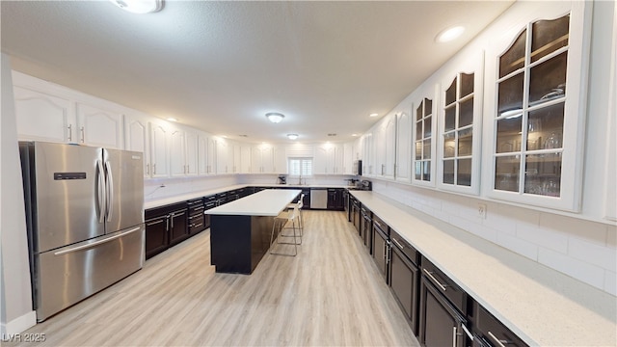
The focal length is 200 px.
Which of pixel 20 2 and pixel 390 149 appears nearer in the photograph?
pixel 20 2

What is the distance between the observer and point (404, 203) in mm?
3301

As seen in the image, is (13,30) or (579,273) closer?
(579,273)

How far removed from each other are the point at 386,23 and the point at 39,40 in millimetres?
2567

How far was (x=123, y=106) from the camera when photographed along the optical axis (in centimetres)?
314

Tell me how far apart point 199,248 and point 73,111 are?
2587 mm

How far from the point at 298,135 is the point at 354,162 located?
1.98m

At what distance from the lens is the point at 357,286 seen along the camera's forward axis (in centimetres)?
252

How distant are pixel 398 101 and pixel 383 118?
827 mm

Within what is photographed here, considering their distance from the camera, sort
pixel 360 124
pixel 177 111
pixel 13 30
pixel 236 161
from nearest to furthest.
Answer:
pixel 13 30 → pixel 177 111 → pixel 360 124 → pixel 236 161

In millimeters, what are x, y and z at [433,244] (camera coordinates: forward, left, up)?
(1600, -978, -555)

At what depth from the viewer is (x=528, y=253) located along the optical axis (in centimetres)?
131

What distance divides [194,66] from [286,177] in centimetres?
583

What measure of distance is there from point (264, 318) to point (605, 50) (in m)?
2.71

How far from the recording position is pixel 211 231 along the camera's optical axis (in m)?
2.86

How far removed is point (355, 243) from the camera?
3932mm

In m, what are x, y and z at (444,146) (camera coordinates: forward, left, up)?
(1.78, -1.19, 0.23)

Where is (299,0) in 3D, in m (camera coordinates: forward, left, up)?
(1.17, 0.05, 0.99)

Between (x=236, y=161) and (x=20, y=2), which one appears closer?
(x=20, y=2)

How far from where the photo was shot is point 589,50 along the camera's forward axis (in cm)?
81

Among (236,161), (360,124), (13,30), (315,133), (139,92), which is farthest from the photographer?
(236,161)

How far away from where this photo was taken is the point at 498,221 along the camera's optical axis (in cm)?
153

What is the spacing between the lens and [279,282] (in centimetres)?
260
